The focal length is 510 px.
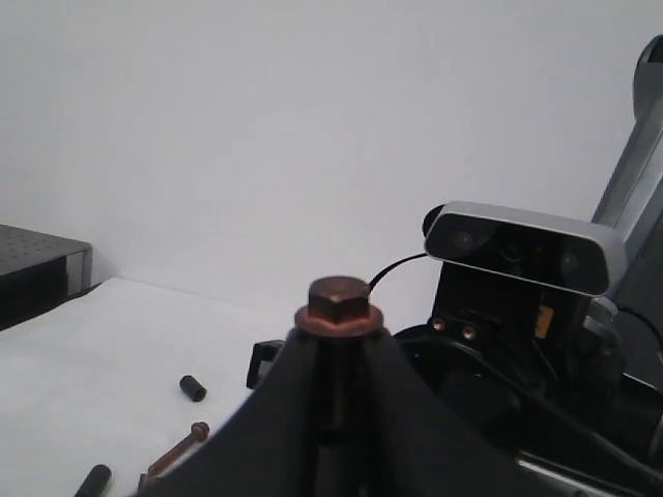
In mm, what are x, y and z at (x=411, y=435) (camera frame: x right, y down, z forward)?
(11, 30, 73)

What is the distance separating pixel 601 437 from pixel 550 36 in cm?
67.2

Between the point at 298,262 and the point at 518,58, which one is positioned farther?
the point at 298,262

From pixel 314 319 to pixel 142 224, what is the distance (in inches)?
33.60

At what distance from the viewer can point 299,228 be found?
839mm

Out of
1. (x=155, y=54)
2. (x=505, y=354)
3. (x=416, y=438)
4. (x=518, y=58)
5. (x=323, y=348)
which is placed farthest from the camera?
(x=155, y=54)

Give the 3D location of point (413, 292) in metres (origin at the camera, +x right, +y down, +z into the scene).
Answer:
(0.130, 0.106, 0.817)

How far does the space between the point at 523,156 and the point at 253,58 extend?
437 millimetres

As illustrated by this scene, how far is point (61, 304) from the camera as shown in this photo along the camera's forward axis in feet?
2.555

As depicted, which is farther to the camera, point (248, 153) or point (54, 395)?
point (248, 153)

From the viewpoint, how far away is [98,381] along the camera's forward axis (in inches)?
23.46

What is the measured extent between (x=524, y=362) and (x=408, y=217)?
0.593m

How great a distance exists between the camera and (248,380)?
233 millimetres

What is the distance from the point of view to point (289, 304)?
2.846 ft

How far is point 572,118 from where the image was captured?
0.727m

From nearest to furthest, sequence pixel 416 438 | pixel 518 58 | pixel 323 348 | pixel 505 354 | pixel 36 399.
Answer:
pixel 416 438 → pixel 323 348 → pixel 505 354 → pixel 36 399 → pixel 518 58

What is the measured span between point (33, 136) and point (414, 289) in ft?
2.337

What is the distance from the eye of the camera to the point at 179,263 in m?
0.897

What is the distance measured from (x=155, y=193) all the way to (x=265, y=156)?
0.686 ft

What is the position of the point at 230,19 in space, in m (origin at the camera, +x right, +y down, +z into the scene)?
(-0.158, -0.321, 0.797)

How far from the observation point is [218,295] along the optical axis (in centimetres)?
89.3

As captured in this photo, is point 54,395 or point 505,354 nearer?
point 505,354

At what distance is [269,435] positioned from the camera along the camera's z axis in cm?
7.4
